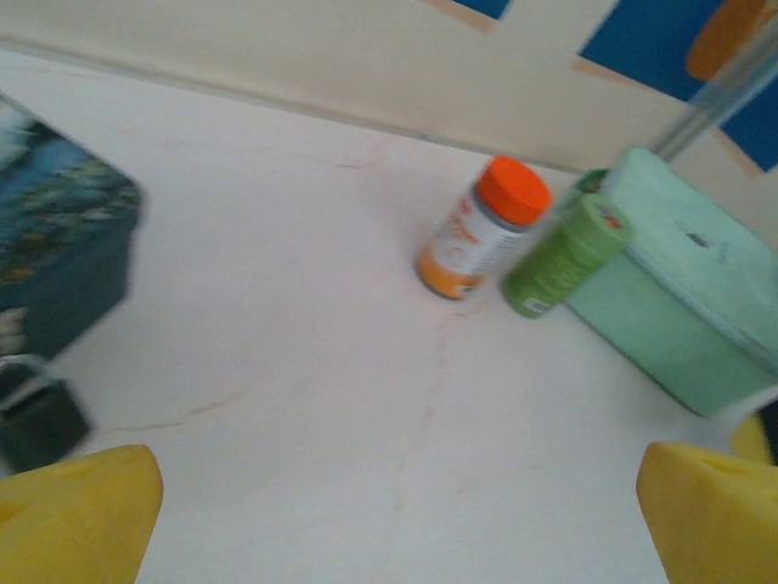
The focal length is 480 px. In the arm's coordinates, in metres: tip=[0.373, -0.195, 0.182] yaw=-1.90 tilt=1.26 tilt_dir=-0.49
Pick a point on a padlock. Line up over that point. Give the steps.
Padlock: pixel (39, 420)
Going straight down, the gripper lands: below the image
Error right in the image ≈ -0.093 m
Error up in the image ≈ 0.052 m
Image right, in the arm's axes = (cos(yaw), sin(yaw)) = (cos(-1.90), sin(-1.90)) = (-0.323, -0.946)
Image up, in the arm's axes = (-sin(yaw), cos(yaw)) = (0.946, -0.323)
Move = error right * image right + error up * image up = -0.093 * (-0.323, -0.946) + 0.052 * (0.946, -0.323) = (0.079, 0.071) m
Goal = tip + move = (0.373, -0.195) + (0.079, 0.071) = (0.452, -0.124) m
Length of the move = sqrt(0.079^2 + 0.071^2) = 0.106 m
Lined up before the move (within 0.02 m)? 0.106 >= 0.02, so no
